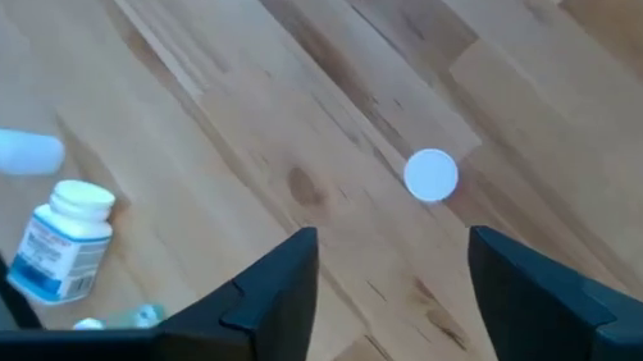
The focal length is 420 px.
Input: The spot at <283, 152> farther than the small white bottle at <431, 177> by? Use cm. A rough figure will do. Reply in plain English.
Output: Roughly 10 cm.
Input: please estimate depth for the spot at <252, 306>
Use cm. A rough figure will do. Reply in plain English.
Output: 7 cm from the camera.
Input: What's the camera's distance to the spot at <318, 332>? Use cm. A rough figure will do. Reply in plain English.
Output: Somewhere near 28 cm.
